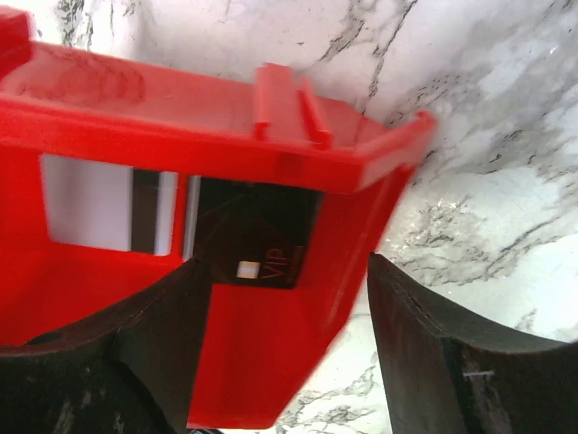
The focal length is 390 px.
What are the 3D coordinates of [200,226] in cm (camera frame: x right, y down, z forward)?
(-3.9, 0.4, 17.7)

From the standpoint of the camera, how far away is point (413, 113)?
152 mm

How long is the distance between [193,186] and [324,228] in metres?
0.06

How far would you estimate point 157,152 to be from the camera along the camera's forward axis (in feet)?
0.31

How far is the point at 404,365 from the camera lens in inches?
3.75

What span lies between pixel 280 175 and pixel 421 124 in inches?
2.59

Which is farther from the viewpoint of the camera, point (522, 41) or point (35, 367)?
point (522, 41)

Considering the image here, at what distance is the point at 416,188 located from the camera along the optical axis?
16.6cm

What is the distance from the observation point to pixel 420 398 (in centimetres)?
8.2

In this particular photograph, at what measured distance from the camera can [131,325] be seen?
0.08 m

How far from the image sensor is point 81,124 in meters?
0.09

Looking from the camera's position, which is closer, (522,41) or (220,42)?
(522,41)

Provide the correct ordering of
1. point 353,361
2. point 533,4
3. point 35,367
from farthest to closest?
point 353,361 → point 533,4 → point 35,367

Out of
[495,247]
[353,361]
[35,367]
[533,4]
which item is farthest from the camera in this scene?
[353,361]

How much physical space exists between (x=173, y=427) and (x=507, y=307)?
14.9cm

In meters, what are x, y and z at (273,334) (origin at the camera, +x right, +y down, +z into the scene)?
(-0.007, 0.054, 0.182)

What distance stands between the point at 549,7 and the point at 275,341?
6.43 inches

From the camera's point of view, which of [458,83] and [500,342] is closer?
[500,342]

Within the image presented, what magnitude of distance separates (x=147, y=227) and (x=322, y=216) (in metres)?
0.08

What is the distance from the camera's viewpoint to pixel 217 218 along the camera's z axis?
0.17 meters

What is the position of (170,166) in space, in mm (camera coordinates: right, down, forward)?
(-29, -12, 98)

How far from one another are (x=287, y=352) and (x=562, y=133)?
0.459 ft

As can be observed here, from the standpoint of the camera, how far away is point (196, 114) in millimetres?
109
